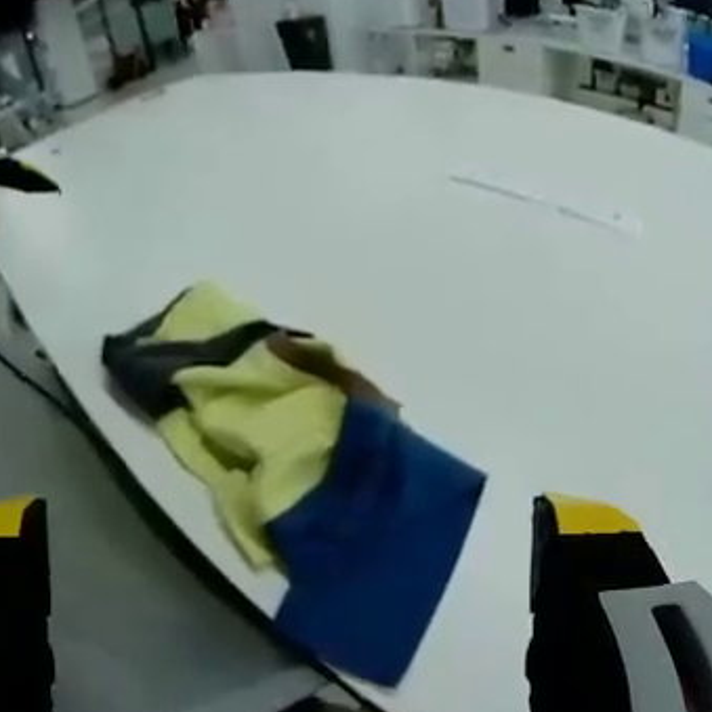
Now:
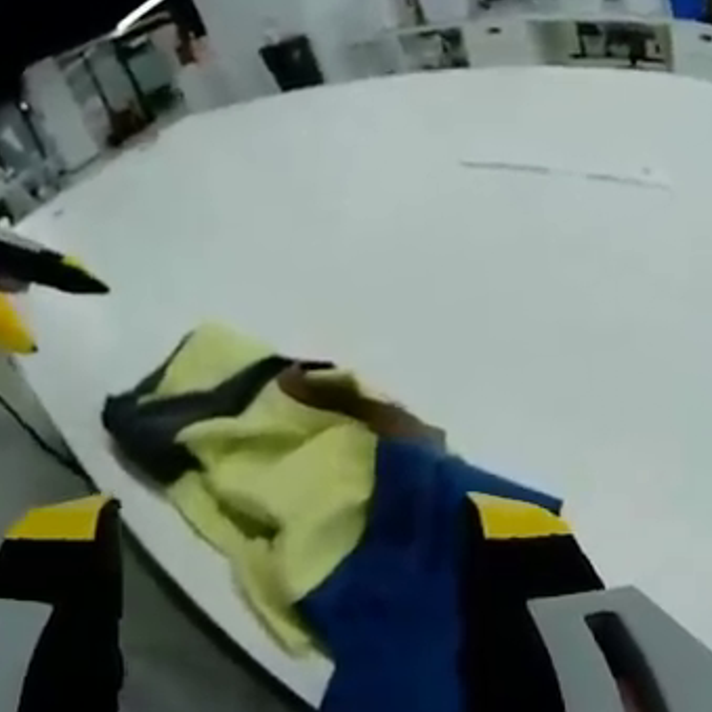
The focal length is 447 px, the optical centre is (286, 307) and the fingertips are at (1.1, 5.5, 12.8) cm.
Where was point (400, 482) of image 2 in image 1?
[360, 438]
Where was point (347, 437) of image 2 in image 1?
[321, 397]
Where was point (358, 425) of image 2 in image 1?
[331, 388]
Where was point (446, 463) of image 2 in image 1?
[399, 430]
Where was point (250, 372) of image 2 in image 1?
[241, 332]
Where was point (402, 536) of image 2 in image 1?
[356, 481]
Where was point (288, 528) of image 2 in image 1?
[265, 463]
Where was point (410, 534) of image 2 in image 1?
[362, 481]
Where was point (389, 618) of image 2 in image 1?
[338, 548]
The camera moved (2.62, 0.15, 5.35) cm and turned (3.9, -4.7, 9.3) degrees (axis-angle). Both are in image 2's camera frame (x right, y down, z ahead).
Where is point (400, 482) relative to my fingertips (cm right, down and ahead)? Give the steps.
Match in image 1: (360, 438)
Lens distortion: too large to triangulate
Depth ≈ 20.9 cm
Right of the camera ≈ 5.8 cm
Down from the camera ≈ 8.9 cm
From the fingertips = (right, down, depth) − fingertips = (5.8, 8.9, 20.9) − (1.1, 5.5, 12.8) = (4.7, 3.4, 8.1) cm
Would the fingertips close on that exact spot? no
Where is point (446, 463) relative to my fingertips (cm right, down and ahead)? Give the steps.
Match in image 1: (399, 430)
Lens distortion: too large to triangulate
Depth ≈ 20.9 cm
Right of the camera ≈ 8.2 cm
Down from the camera ≈ 8.1 cm
From the fingertips = (right, down, depth) − fingertips = (8.2, 8.1, 20.9) − (1.1, 5.5, 12.8) = (7.1, 2.6, 8.1) cm
Would the fingertips close on that exact spot? no
